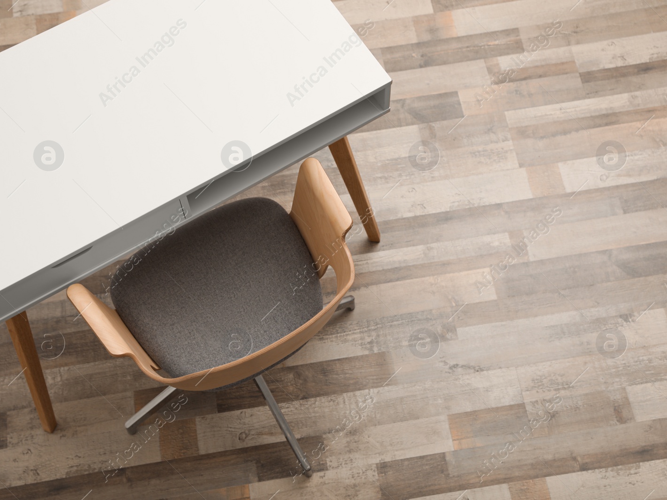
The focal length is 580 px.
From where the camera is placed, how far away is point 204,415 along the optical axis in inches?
78.4

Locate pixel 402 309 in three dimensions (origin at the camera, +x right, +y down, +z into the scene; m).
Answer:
(0.25, 0.22, 2.11)

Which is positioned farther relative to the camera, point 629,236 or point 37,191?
point 629,236

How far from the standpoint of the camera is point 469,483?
193cm

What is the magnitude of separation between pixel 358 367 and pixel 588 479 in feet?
2.74

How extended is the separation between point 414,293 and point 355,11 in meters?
1.22

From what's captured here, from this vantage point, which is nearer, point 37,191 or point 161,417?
point 37,191

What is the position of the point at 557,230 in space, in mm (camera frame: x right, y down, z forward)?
(841, -74, 2194)

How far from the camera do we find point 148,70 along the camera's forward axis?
5.01 feet

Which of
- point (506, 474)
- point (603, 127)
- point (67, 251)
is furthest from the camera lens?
point (603, 127)

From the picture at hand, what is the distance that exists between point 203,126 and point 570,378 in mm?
1489

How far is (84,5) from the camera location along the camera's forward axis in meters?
2.46

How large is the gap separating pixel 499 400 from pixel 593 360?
364 millimetres

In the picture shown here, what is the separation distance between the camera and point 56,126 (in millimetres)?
1473

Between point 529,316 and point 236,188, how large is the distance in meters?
1.19

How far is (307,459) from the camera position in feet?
6.40

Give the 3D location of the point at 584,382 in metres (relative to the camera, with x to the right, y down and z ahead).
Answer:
(0.87, 0.46, 2.03)

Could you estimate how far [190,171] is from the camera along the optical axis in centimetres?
145

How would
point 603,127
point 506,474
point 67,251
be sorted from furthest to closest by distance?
point 603,127 → point 506,474 → point 67,251

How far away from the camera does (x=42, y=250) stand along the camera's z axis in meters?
1.37

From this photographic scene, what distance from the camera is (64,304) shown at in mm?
2085

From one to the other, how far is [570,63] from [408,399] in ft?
4.96

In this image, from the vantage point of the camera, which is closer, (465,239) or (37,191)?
(37,191)
